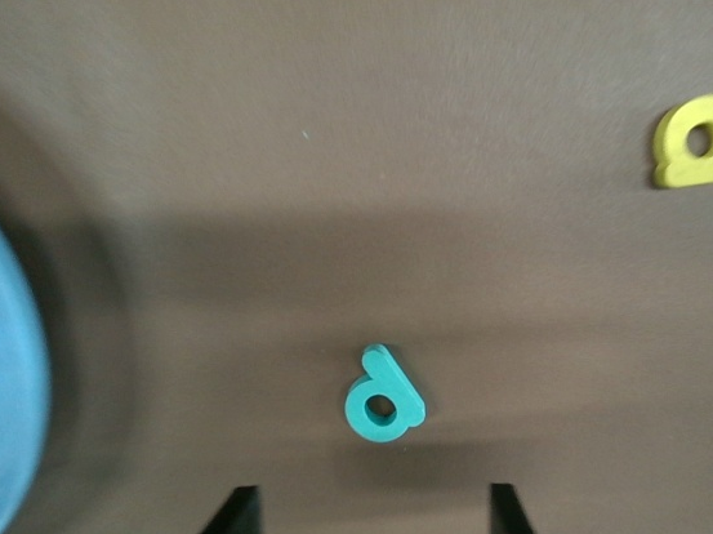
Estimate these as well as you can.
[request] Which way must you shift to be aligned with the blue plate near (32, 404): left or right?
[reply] Left for the blue plate near (32, 404).
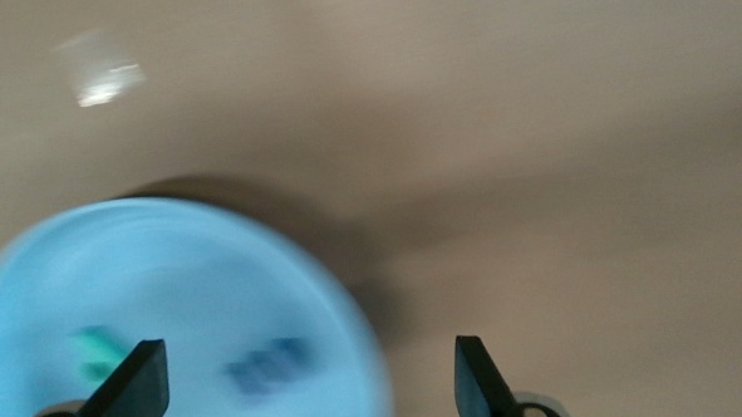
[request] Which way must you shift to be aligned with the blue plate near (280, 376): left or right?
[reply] Left for the blue plate near (280, 376).
